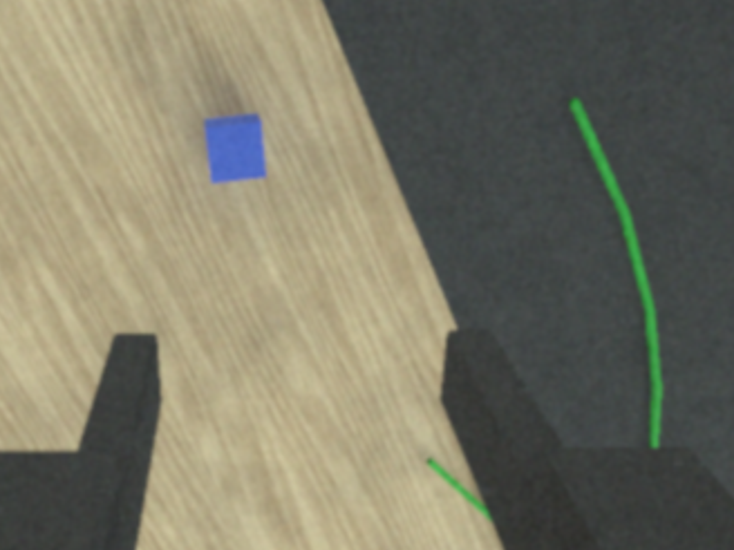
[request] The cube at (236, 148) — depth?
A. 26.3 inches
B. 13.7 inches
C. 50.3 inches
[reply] B
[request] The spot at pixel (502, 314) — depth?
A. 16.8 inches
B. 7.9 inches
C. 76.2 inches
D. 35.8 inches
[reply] A
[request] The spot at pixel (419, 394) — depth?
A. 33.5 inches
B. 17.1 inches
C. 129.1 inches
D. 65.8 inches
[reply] B
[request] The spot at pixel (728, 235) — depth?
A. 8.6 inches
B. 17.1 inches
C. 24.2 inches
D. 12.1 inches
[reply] B
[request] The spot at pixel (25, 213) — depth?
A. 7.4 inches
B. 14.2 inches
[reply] B
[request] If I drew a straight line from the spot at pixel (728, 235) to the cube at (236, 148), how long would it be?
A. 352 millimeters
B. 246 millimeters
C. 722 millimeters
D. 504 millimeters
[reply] B
